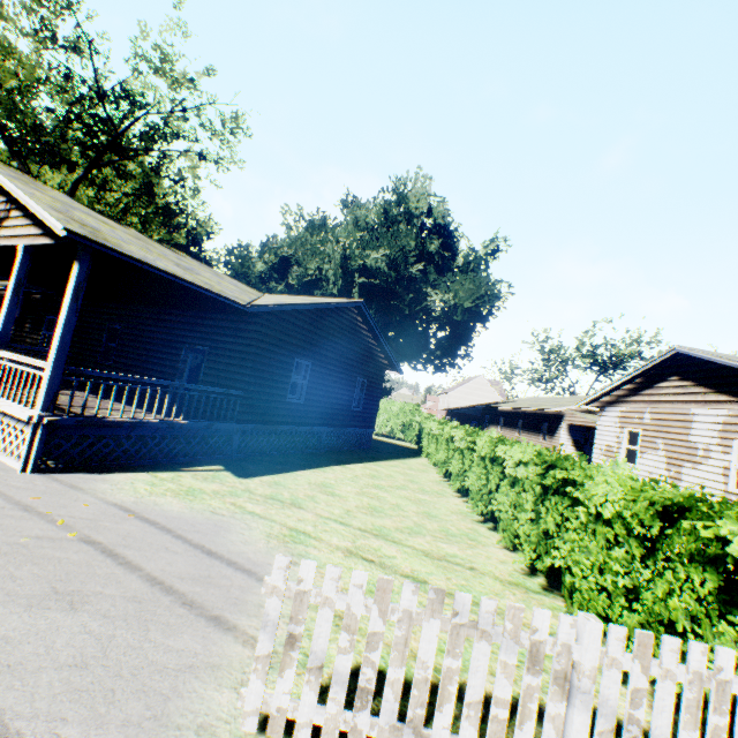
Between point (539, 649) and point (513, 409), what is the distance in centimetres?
3635

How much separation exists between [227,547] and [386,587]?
12.3 feet

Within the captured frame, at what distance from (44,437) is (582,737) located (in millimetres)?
8941

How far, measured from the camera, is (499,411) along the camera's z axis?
4041cm

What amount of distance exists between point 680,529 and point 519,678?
228 cm

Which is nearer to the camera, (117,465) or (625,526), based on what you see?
(625,526)

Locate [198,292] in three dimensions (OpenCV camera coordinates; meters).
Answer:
(-4.19, -1.89, 9.09)

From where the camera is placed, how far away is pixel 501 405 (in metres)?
38.2

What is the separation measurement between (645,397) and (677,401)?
5.57 ft

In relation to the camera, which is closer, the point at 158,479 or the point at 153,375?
the point at 158,479

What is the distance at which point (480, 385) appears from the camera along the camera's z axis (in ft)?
227

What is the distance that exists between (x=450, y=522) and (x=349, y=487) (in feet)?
9.97

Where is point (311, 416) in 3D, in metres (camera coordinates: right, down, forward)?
(-2.30, 1.93, 14.84)

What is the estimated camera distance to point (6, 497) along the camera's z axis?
5.74 meters

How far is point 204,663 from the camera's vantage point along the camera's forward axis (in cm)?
327

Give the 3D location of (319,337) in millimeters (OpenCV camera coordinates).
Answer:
(-1937, -1253, 14586)

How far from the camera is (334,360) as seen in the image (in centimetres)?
1580

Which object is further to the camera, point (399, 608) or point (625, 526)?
point (625, 526)

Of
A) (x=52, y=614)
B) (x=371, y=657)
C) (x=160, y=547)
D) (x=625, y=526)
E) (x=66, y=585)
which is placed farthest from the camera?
(x=160, y=547)

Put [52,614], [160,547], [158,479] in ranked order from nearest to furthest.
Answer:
[52,614] → [160,547] → [158,479]

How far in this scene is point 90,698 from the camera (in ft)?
9.00

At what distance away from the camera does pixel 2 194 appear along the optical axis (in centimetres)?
927

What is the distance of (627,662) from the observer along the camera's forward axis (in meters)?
2.69
